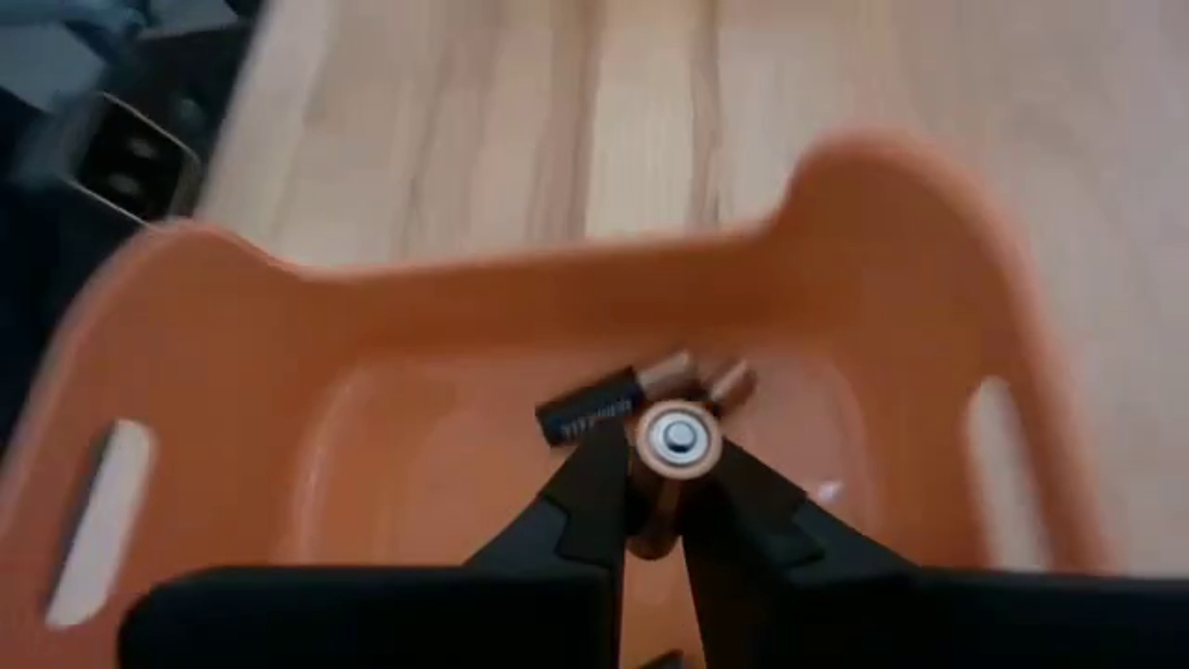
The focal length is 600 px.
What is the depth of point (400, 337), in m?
0.19
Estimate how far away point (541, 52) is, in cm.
25.3
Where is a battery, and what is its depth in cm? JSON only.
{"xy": [614, 398], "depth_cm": 17.3}
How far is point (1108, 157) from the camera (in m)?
0.18
